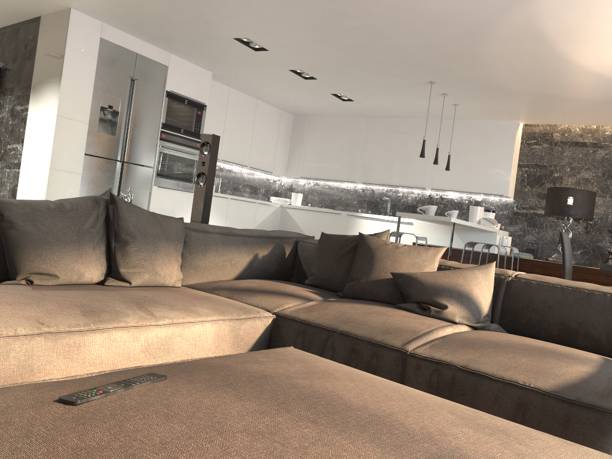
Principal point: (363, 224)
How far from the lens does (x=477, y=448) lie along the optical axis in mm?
945

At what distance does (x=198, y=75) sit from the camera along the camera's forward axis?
6475 millimetres

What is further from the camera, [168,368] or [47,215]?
[47,215]

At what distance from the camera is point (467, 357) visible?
1771mm

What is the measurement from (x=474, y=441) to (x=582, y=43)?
4.07 m

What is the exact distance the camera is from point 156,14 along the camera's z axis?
192 inches

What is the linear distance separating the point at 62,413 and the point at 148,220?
1511 mm

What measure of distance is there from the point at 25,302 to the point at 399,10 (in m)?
3.37

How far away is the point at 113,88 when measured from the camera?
5.47 m

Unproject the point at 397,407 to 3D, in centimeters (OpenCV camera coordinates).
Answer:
(7, 37, 107)

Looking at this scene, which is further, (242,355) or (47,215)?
(47,215)

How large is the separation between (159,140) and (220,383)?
557 centimetres

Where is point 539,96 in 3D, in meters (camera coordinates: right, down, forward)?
(1.96, -1.42, 5.86)

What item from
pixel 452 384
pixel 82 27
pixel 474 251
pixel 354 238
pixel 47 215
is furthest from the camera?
pixel 474 251

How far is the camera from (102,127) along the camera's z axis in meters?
5.53

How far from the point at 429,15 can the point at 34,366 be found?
362 centimetres

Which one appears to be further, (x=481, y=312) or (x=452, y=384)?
(x=481, y=312)

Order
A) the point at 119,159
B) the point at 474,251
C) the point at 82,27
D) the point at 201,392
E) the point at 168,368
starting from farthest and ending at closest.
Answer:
the point at 474,251 > the point at 119,159 > the point at 82,27 > the point at 168,368 > the point at 201,392

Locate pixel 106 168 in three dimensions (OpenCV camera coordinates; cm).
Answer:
(-270, -58, 550)

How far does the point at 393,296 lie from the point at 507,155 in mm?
5107

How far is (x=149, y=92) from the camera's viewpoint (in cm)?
587

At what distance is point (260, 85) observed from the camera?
23.1 feet

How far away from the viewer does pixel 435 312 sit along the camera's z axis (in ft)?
7.35
